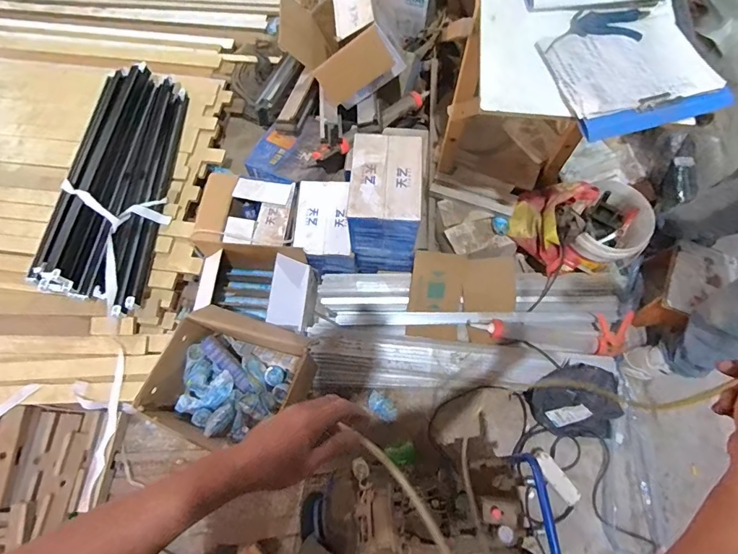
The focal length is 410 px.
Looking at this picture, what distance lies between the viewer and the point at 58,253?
1.409m

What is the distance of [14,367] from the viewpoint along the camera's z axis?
1.507m

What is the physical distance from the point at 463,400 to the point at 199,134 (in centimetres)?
151.2

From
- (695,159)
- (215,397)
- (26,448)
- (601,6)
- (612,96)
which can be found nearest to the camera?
(612,96)

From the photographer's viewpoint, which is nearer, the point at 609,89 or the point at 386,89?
the point at 609,89

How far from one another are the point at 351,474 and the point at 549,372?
2.378 feet

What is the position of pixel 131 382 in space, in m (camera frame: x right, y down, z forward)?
(-0.844, 0.374, 1.454)

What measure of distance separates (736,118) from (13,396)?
3.174m

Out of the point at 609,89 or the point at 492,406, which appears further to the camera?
the point at 492,406

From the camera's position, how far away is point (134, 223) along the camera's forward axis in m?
1.528

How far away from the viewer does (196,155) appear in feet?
5.628

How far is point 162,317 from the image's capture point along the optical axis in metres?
1.520

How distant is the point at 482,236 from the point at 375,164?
1.603ft

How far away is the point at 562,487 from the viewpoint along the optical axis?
135.1 centimetres

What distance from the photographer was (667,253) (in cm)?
149.9

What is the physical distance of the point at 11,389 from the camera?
4.800ft

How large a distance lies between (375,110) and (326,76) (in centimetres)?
21.6

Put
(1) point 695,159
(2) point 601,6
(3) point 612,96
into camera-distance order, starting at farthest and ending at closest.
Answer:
1. (1) point 695,159
2. (2) point 601,6
3. (3) point 612,96

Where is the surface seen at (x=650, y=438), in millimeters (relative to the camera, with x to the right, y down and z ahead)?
(980, 562, 1423)

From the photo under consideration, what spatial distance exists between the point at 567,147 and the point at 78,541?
1480mm

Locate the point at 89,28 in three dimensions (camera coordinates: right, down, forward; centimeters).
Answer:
(-148.3, -132.0, 217.2)

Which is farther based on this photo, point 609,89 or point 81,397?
point 81,397

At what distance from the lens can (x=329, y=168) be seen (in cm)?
177.2
